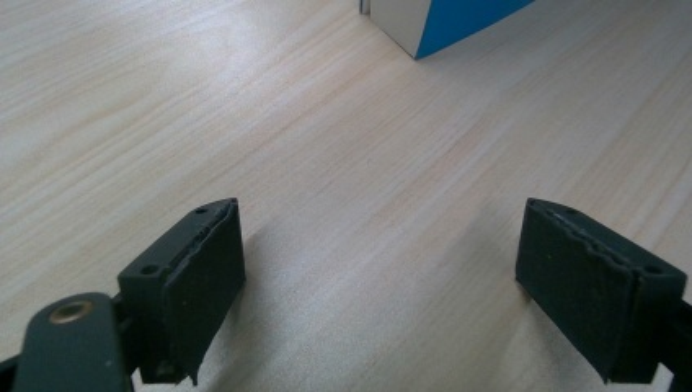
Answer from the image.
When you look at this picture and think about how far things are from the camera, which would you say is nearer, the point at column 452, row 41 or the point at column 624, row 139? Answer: the point at column 624, row 139
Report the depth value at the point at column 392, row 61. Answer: 0.149 m
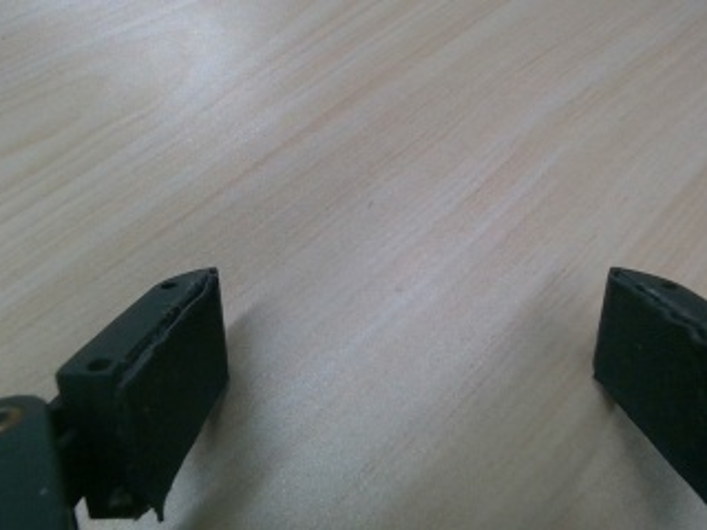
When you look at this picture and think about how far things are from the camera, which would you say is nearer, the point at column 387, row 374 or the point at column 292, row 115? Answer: the point at column 387, row 374
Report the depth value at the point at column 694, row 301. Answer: 0.075 m
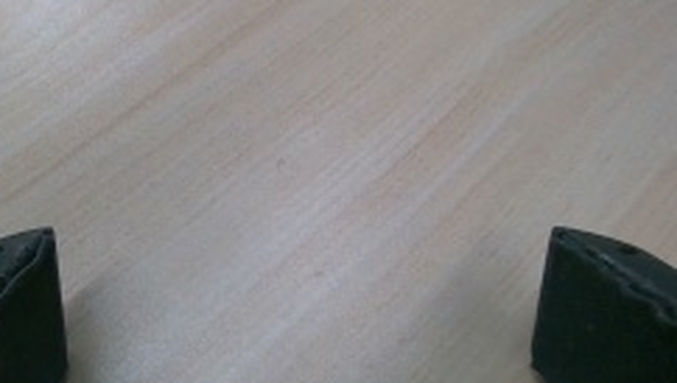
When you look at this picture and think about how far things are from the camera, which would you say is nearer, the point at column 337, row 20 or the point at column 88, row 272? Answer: the point at column 88, row 272
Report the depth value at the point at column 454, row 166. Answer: 0.132 m
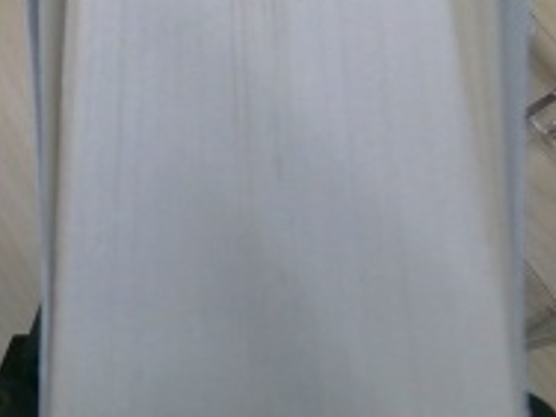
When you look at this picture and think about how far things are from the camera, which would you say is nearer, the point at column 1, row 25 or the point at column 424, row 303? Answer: the point at column 424, row 303
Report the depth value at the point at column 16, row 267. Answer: 0.318 m
